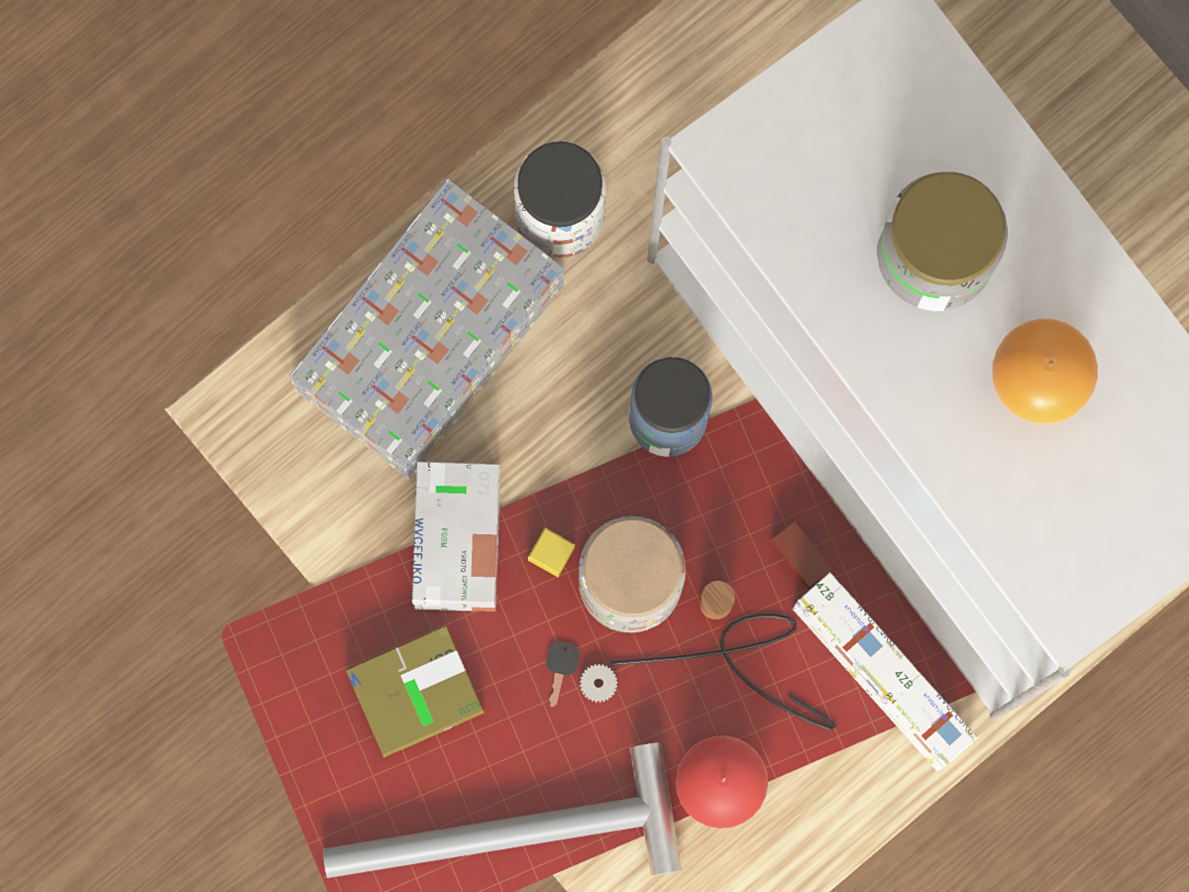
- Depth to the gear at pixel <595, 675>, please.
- ~364 centimetres
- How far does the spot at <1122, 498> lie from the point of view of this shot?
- ~315 centimetres
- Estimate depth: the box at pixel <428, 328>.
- ~359 centimetres
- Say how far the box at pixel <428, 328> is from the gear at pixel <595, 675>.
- ~33 centimetres
